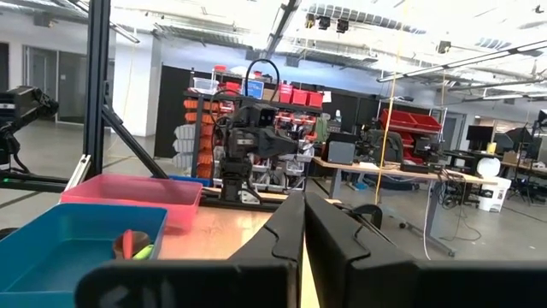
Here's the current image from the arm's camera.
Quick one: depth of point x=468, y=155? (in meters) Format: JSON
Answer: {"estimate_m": 4.475}
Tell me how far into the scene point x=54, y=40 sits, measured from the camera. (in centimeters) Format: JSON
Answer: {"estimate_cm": 465.7}
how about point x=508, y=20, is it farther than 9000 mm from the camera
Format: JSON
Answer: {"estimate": false}
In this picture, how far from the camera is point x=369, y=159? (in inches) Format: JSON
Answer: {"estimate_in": 113.6}
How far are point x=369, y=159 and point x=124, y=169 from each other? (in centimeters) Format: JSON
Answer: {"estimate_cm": 278.7}
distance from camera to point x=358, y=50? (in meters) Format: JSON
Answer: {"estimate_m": 5.021}
